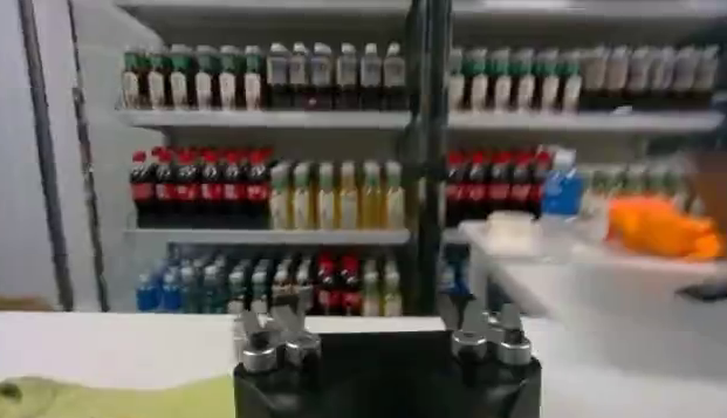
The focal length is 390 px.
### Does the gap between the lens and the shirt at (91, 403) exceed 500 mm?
No.

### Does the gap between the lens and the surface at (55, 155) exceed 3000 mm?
No.

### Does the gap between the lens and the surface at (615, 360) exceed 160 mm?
Yes.

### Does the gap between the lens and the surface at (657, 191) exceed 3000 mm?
No.

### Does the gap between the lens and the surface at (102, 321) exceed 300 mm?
Yes.

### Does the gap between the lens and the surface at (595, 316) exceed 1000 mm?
No.

